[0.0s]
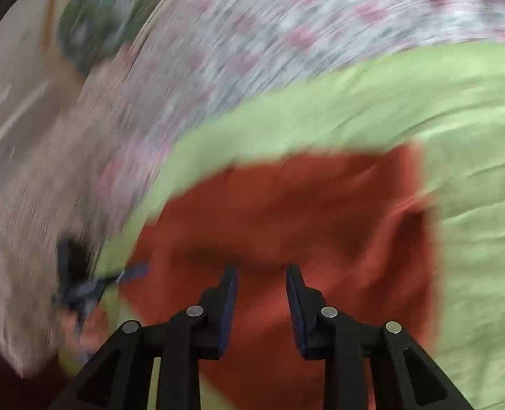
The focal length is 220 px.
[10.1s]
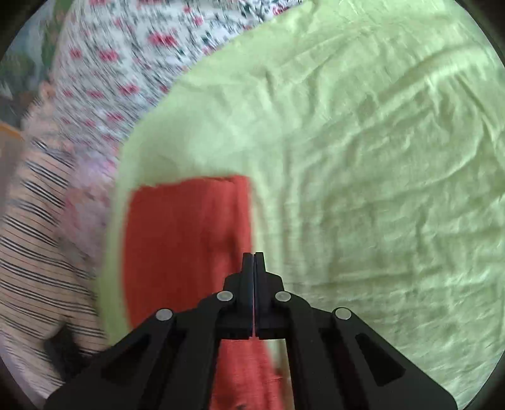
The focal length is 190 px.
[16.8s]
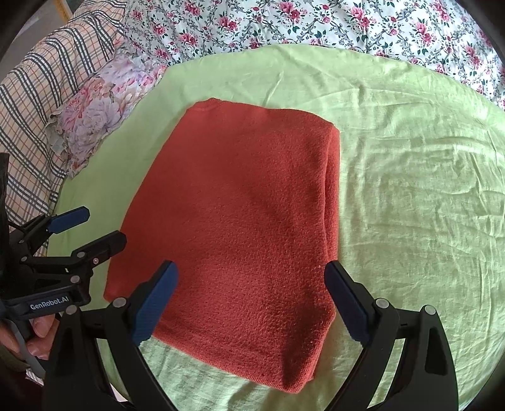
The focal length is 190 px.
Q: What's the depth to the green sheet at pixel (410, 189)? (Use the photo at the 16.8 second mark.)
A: Around 6.6 in.
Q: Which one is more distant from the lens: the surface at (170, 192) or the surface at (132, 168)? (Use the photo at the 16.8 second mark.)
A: The surface at (132, 168).
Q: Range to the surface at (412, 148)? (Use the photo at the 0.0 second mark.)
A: Around 7.2 in.
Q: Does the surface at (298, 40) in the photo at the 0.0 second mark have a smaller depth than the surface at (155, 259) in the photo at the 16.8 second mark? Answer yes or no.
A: No.
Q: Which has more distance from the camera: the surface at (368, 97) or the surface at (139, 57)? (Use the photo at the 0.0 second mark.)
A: The surface at (139, 57).
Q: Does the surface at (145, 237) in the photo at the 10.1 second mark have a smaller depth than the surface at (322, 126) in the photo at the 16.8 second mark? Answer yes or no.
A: No.
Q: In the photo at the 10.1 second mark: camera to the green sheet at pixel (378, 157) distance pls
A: Around 4.8 in.
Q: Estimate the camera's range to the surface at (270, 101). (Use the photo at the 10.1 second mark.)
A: Around 7.9 in.
